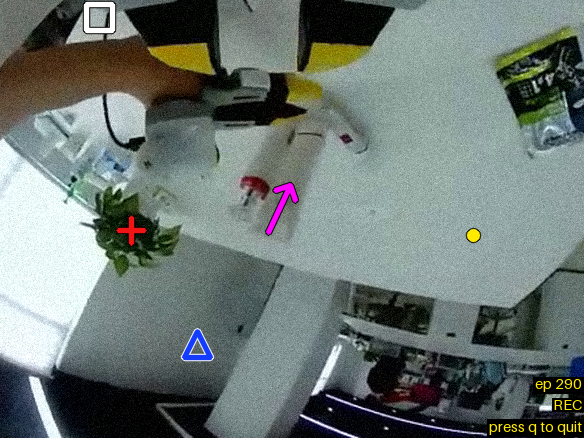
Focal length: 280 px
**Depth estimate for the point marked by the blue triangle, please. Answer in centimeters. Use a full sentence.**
From the viewpoint of this photo, the point marked by the blue triangle is 305.7 centimetres away.

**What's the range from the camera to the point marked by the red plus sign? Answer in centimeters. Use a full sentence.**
Measured from the camera, the point marked by the red plus sign is 88.1 centimetres away.

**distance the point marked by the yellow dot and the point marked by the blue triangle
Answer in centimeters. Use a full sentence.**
From the point marked by the yellow dot to the point marked by the blue triangle it is 338.1 centimetres.

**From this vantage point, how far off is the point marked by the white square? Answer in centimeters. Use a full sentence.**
Seen from the camera, the point marked by the white square lies at a depth of 27.8 centimetres.

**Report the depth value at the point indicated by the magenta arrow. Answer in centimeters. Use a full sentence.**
The estimated depth of the point indicated by the magenta arrow from the camera is 33.0 centimetres.

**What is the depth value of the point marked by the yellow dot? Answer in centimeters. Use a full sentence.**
The distance between the lens and the point marked by the yellow dot is 46.0 centimetres.

